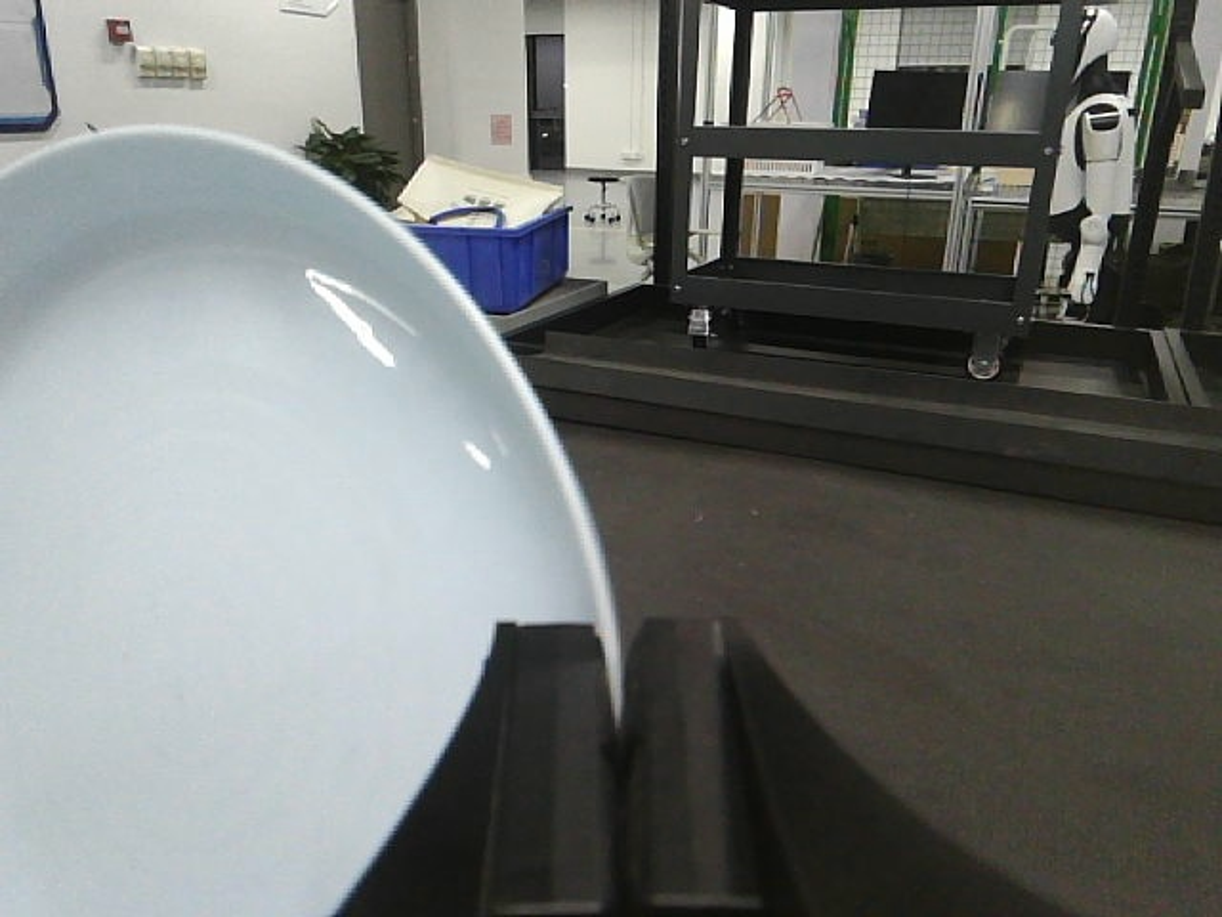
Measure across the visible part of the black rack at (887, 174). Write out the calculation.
Real span ≈ 68.9 cm
Opposite edges: (660, 172), (1053, 177)
Span in the image = √((1053 − 660)² + (177 − 172)²) = 393 px
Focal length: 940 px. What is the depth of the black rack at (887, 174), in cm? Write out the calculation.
Distance = focal length × real span / span in the image = 940 × 68.9 / 393 = 164.8 cm
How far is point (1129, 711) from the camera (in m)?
0.671
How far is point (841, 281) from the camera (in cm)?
189.7
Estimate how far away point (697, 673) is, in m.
0.101
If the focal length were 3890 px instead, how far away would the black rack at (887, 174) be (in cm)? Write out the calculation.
Distance = focal length × real span / span in the image = 3890 × 68.9 / 393 = 682.0 cm
